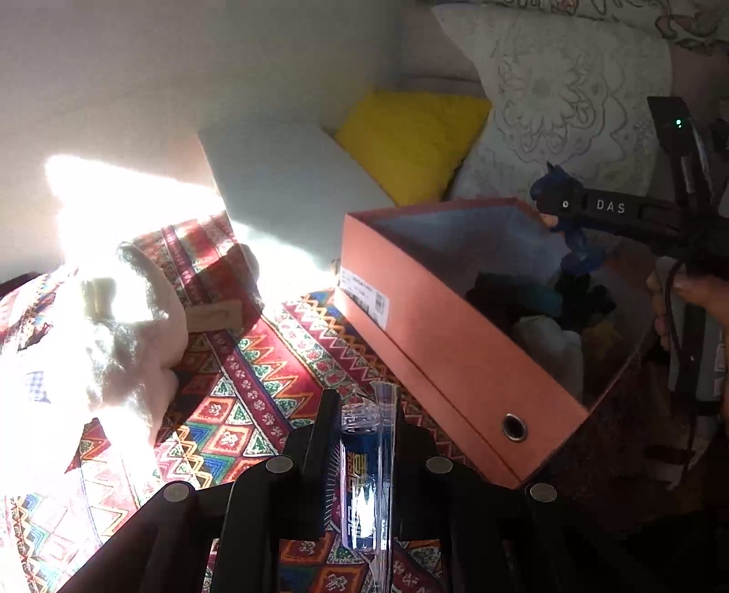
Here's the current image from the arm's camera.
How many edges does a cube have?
A cube has 12 edges.
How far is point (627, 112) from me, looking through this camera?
The depth of point (627, 112) is 39.1 cm.
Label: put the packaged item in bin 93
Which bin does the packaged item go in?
Bin 93
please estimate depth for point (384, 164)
The estimated depth of point (384, 164) from the camera is 66.4 cm.
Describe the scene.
A black gripper holds a small item in clear plastic packaging above a colourful patterned cloth. An open salmon-coloured box with several items inside sits nearby, and another gripper marked DAS reaches over it with something blue. Cushions lie behind, and bright sunlight falls across a white fluffy object on the left.
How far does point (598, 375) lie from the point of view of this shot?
Relative to the camera, point (598, 375) sits at a depth of 33.4 cm.
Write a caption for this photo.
Two grippers at work around a box on a sunlit, brightly patterned cloth.
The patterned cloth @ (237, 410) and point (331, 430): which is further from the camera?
Given the patterned cloth @ (237, 410) and point (331, 430), the farther one from the lens is the patterned cloth @ (237, 410).
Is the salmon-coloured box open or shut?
Open
